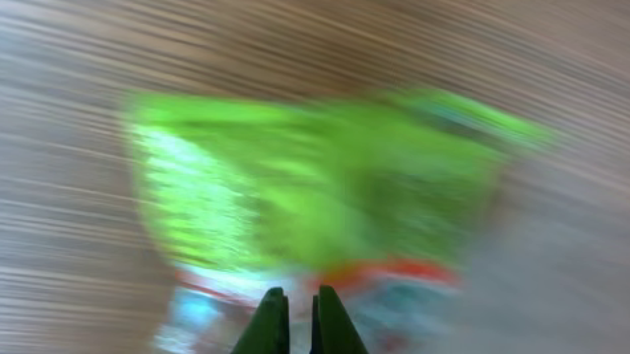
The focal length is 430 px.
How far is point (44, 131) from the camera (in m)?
0.15
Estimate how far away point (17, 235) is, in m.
0.16
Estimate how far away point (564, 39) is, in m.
0.19
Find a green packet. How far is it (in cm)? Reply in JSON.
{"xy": [309, 186], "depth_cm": 14.6}
